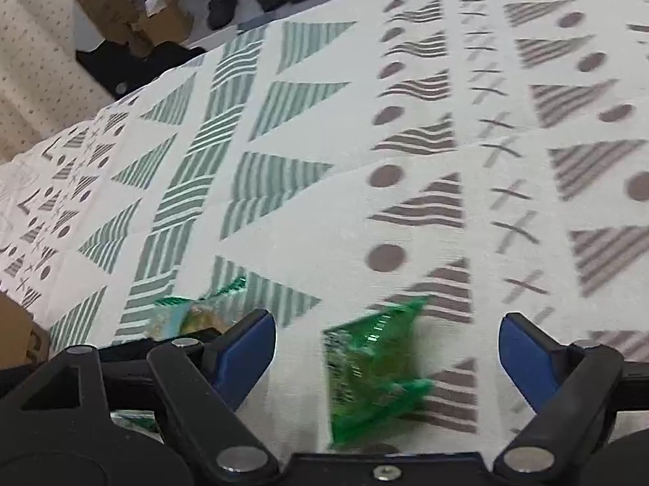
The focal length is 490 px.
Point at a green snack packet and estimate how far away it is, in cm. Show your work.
Location: (373, 361)
Endpoints: (327, 376), (415, 369)
Span in pixels = √((415 - 327)² + (376 - 369)²) = 88 px
Physical span ≈ 3.2 cm
Distance = focal length · physical span / span in pixels = 490 · 3.2 / 88 = 17.8 cm
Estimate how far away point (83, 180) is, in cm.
44.0
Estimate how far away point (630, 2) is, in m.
0.264
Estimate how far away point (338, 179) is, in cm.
27.3
